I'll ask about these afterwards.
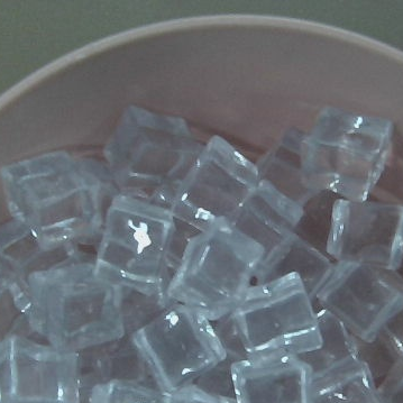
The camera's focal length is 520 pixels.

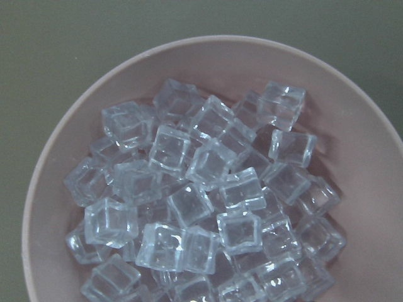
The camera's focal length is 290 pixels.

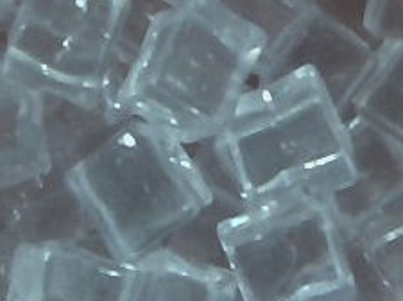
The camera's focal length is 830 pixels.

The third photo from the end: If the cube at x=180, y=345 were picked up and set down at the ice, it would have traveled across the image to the left.
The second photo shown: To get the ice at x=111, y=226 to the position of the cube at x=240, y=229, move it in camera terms 3.0 inches to the right, 0.2 inches down and 0.3 inches forward.
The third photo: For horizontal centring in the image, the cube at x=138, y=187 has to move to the right.
